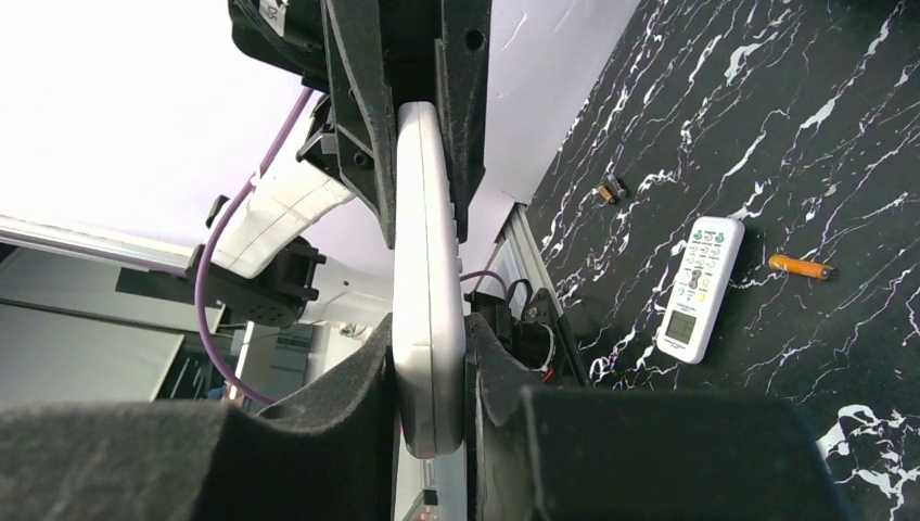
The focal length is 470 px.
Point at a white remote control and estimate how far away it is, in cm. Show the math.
Pixel: (714, 243)
Opposite edges: (675, 357), (722, 218)
Apparent span = sqrt((722 - 675)^2 + (357 - 218)^2) = 147 px
Real span ≈ 13.0 cm
Distance = focal length * real span / apparent span = 470 * 13.0 / 147 = 41.6 cm
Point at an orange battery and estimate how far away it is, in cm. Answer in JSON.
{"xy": [806, 268], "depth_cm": 34.5}
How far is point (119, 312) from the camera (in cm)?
301.9
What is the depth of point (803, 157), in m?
0.377
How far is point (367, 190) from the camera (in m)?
0.207
